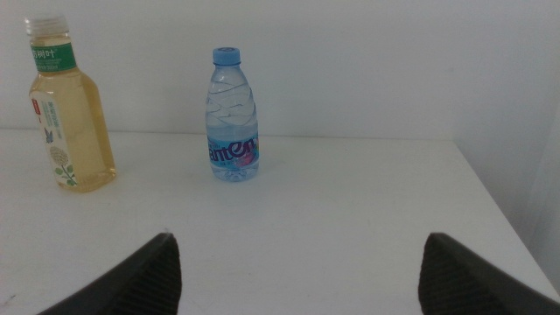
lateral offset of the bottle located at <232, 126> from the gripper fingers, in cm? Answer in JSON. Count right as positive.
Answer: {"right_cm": -6.5}
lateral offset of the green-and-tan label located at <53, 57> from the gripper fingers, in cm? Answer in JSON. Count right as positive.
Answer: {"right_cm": -24.9}
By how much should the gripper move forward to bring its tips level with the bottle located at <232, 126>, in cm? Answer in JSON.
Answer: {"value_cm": 36.6}
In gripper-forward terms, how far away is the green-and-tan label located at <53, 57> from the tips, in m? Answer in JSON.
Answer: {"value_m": 0.332}
